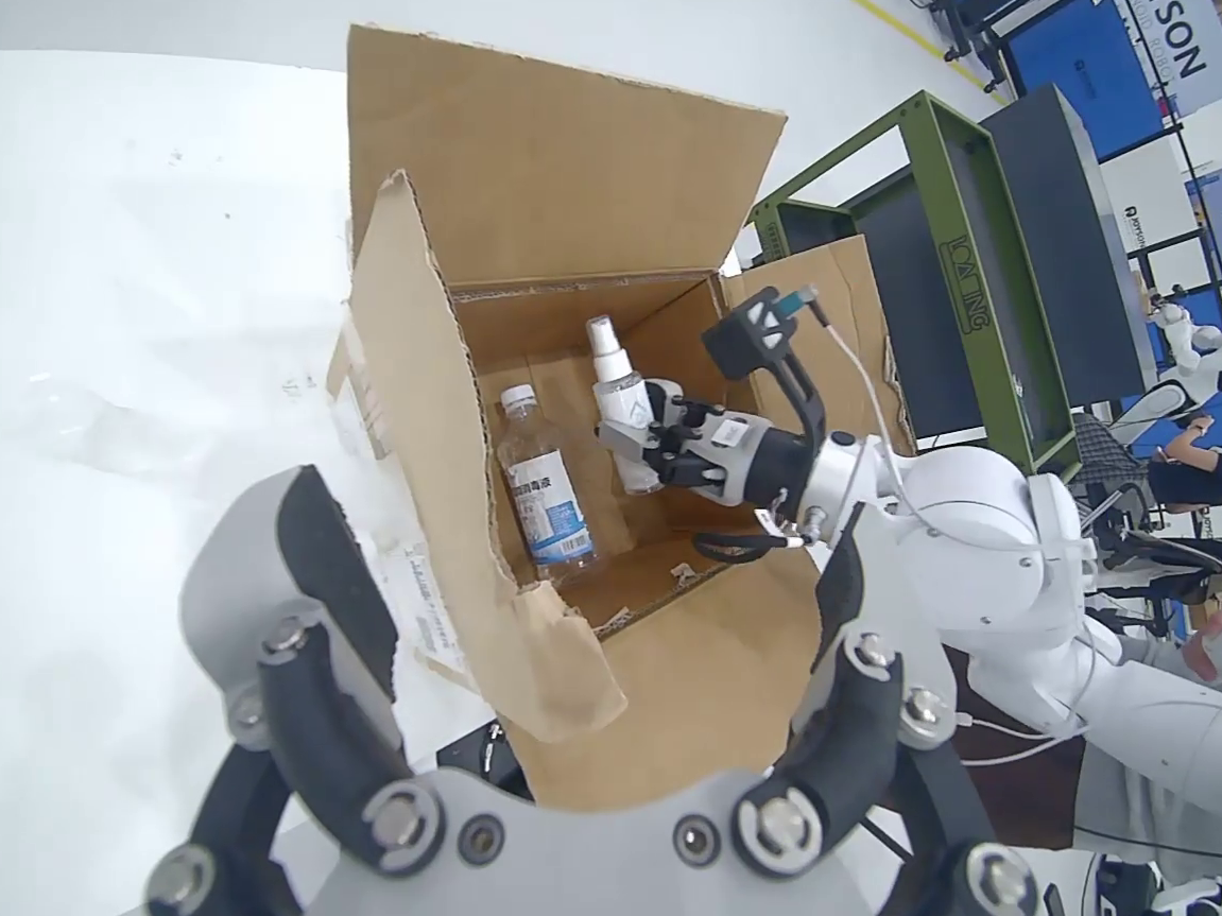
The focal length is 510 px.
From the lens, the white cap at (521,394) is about 45.1 cm away.
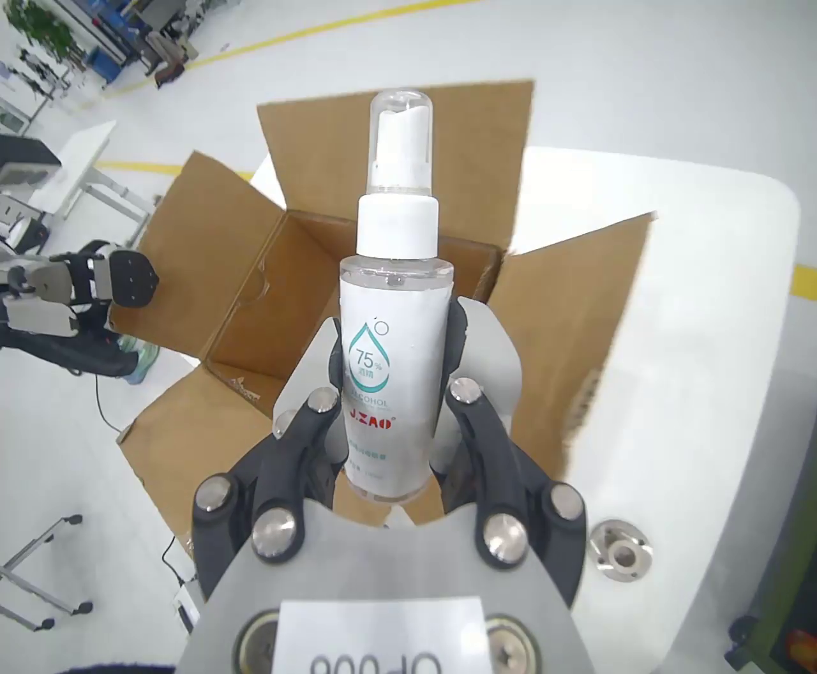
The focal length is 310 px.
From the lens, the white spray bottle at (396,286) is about 8.7 cm away.
